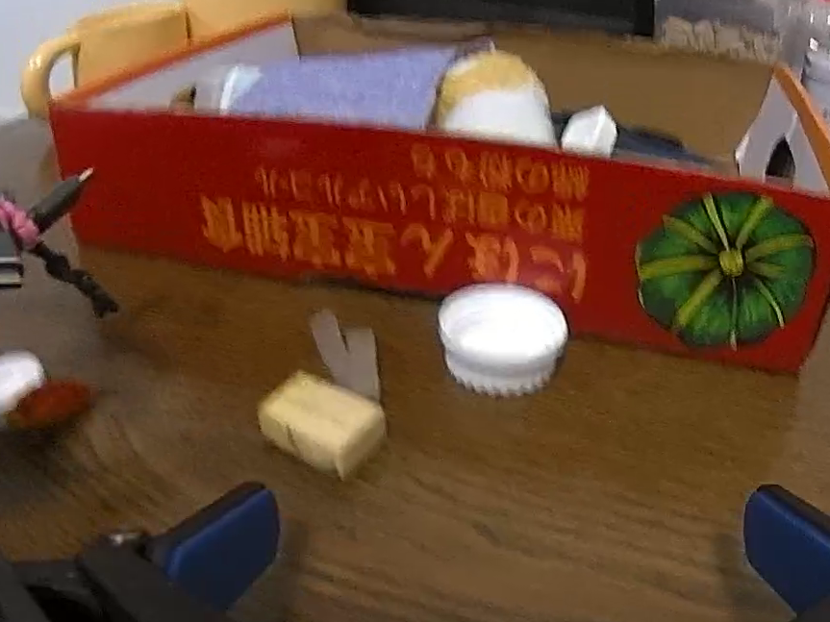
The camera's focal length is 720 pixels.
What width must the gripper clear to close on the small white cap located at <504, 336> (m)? approximately 0.039 m
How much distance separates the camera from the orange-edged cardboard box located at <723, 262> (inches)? approximately 8.8 in
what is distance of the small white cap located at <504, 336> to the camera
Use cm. approximately 22.4 cm
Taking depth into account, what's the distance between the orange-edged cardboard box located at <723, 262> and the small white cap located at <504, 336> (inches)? approximately 2.9 in
